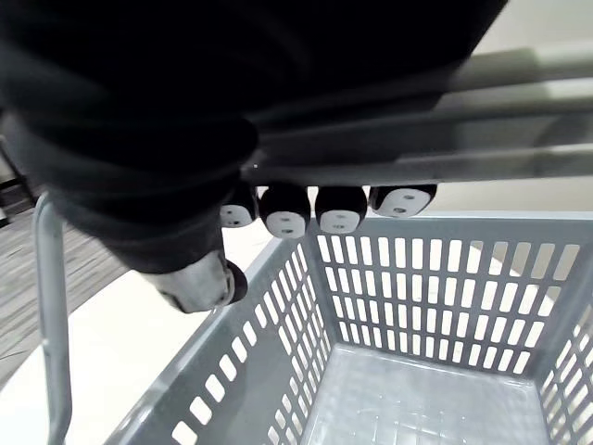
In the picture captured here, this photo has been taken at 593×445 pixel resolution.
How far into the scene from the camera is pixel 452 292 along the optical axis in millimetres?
246

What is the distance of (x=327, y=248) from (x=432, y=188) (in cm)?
18.2

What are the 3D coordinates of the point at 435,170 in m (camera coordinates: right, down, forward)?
(0.038, -0.016, 0.073)

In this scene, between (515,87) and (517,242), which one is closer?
(515,87)

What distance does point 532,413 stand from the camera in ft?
0.81

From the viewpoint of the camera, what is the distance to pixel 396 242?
0.25m

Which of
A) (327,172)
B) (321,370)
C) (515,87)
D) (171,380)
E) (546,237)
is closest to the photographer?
(515,87)

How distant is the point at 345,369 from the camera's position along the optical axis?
304 millimetres

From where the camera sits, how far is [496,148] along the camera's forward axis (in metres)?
0.07

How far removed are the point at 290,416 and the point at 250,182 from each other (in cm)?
23.4

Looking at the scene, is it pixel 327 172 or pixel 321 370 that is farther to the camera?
pixel 321 370

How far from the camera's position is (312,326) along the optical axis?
278 mm

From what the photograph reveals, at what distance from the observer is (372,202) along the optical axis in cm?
9.7

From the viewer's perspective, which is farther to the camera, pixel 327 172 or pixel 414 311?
pixel 414 311

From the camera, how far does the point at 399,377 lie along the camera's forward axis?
283 mm

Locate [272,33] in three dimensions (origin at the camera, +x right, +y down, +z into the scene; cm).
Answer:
(-0.3, -3.5, 4.8)

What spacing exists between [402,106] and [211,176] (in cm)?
4.6

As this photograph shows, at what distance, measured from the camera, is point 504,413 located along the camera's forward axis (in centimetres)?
25.2

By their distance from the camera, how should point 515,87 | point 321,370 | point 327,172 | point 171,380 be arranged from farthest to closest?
point 321,370, point 171,380, point 327,172, point 515,87

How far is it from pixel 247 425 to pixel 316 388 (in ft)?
0.36

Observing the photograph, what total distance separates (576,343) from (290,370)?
0.23 metres

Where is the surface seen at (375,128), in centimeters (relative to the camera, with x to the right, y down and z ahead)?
(2.1, -2.5, 6.8)
